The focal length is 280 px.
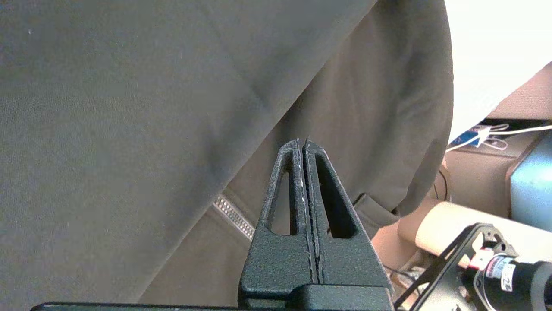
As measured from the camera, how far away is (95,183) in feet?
0.54

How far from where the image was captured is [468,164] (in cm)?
130.0

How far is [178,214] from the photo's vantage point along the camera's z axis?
0.643 ft

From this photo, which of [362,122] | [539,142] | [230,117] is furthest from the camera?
[539,142]

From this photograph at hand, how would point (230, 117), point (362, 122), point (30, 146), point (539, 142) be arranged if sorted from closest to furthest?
1. point (30, 146)
2. point (230, 117)
3. point (362, 122)
4. point (539, 142)

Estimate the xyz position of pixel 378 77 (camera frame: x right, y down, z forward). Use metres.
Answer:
(0.110, -0.087, 0.301)

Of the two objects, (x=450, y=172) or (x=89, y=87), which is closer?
(x=89, y=87)

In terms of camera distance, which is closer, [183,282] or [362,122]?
[183,282]

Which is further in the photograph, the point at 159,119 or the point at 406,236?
the point at 406,236

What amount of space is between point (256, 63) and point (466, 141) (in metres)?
1.39

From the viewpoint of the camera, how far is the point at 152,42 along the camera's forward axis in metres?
0.17

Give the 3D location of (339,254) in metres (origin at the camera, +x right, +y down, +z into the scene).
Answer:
(0.018, 0.028, 0.081)

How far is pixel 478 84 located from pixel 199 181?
428 millimetres

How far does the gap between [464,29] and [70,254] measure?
486 millimetres

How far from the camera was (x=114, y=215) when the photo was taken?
17.2 centimetres

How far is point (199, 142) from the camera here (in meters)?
0.19

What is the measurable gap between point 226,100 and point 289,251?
5.65 inches

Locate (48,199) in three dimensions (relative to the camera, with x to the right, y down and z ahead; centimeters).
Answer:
(-12.9, 2.4, 15.4)

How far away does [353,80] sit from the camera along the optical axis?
0.28m

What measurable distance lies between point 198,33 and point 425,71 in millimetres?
255

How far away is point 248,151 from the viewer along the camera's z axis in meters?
0.22

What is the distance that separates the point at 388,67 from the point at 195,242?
26.4cm

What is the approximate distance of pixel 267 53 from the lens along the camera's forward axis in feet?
0.68
